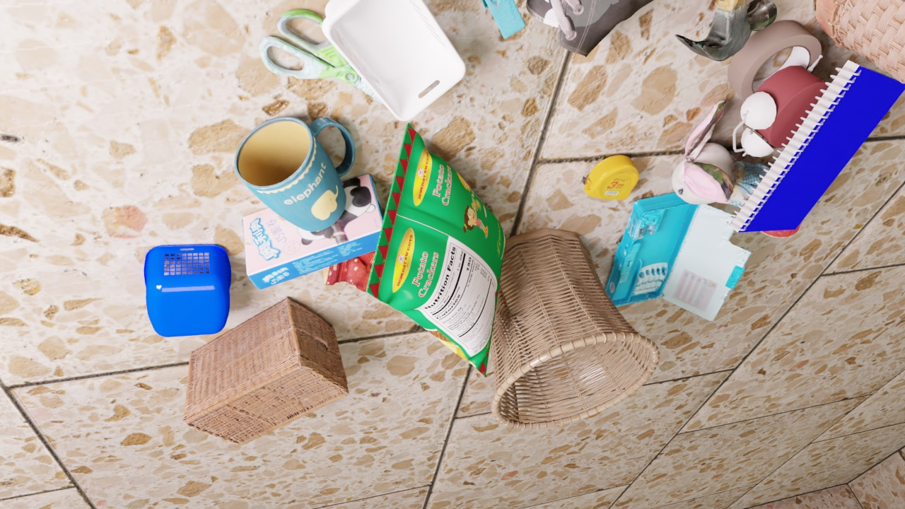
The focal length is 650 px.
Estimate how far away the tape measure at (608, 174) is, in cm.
81.4
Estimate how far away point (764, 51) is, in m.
0.721
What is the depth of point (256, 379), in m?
0.820
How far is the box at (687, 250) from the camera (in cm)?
96.1
